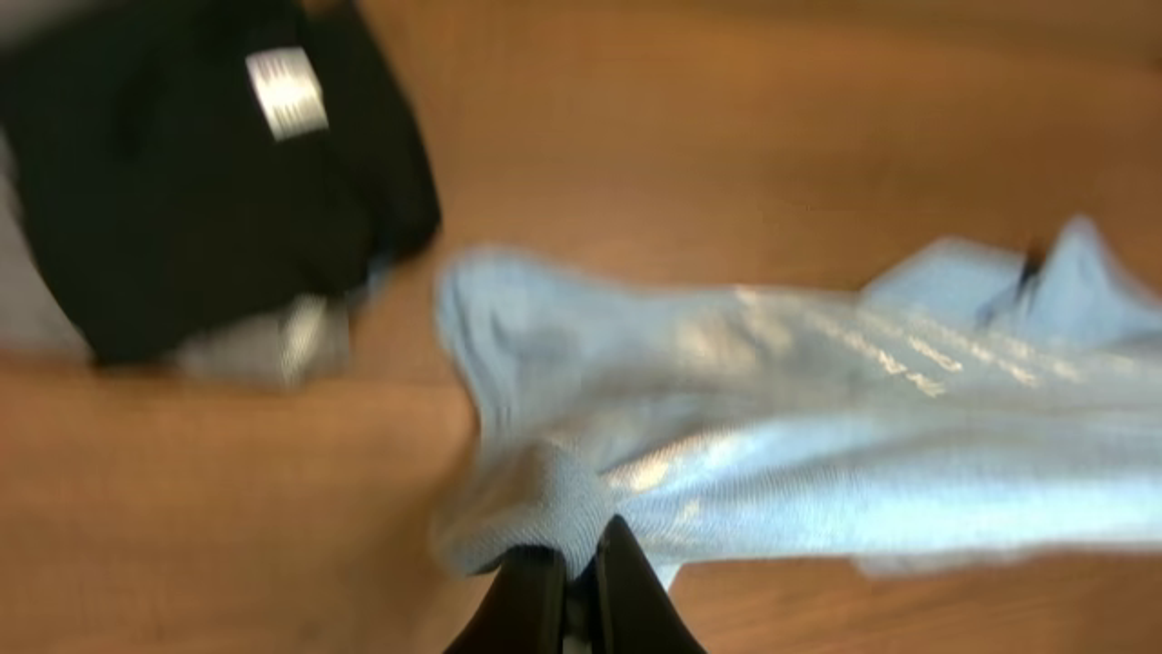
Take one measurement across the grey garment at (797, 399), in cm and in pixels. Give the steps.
True span ≈ 21.7 cm
Opposite edges: (797, 293), (797, 554)
Apparent span = 554 - 293 = 261 px
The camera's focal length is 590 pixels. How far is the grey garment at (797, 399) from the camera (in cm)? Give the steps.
Distance = focal length * true span / apparent span = 590 * 21.7 / 261 = 49.1 cm
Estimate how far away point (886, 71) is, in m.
0.60
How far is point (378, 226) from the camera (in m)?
0.36
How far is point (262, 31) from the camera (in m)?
0.35
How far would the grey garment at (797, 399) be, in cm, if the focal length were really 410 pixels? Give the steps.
Distance = focal length * true span / apparent span = 410 * 21.7 / 261 = 34.1 cm
